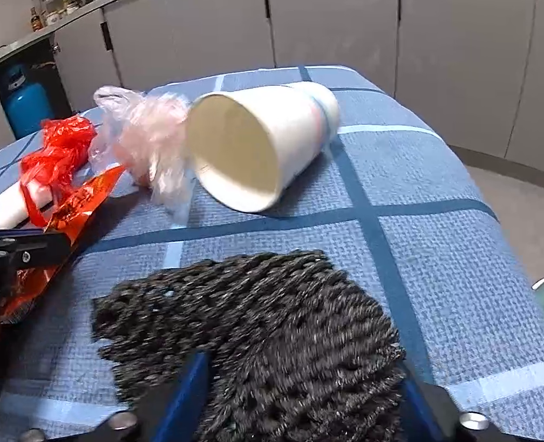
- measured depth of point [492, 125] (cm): 91.7
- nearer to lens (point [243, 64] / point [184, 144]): point [184, 144]
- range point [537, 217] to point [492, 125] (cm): 34.2
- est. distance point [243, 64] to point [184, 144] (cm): 112.9
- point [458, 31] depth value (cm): 78.1
